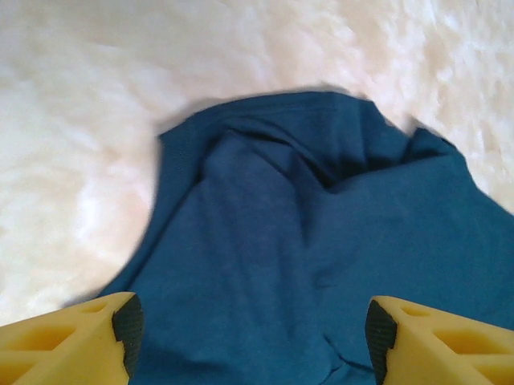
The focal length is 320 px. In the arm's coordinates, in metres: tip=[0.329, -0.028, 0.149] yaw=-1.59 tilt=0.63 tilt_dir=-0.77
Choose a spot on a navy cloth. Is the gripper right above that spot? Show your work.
Navy cloth: pixel (300, 210)
Where the gripper would land: (167, 244)
Offset right in the image ~ 0.094 m
Offset up in the image ~ 0.022 m
Image right, in the arm's axes = (cos(yaw), sin(yaw)) = (cos(-1.59), sin(-1.59)) = (-0.019, -1.000)
Image up, in the arm's axes = (-sin(yaw), cos(yaw)) = (1.000, -0.019)
Move = offset right * image right + offset up * image up = 0.094 * (-0.019, -1.000) + 0.022 * (1.000, -0.019) = (0.020, -0.094) m
New position = tip + move = (0.329, -0.028) + (0.020, -0.094) = (0.349, -0.122) m
Length of the move = sqrt(0.020**2 + (-0.094)**2) = 0.096 m
Lined up (within 0.02 m)? 0.096 >= 0.02, so no
